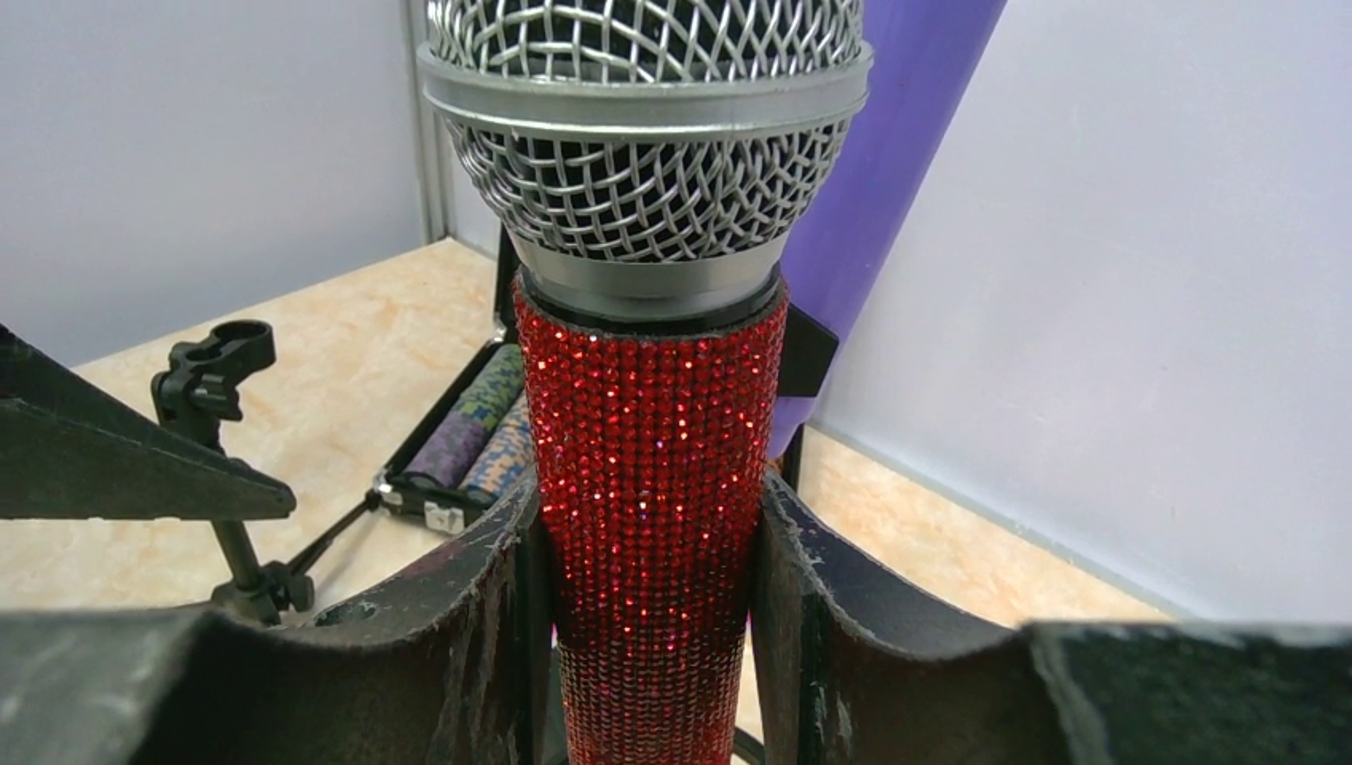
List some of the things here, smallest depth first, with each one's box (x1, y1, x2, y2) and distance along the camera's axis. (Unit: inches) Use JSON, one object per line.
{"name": "glittery microphone sleeve", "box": [418, 0, 872, 765], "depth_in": 2.7}
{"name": "purple cylinder", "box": [770, 0, 1004, 456], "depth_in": 6.7}
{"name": "black microphone stand", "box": [151, 320, 375, 625], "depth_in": 12.5}
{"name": "black open case", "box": [373, 230, 804, 534], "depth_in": 18.9}

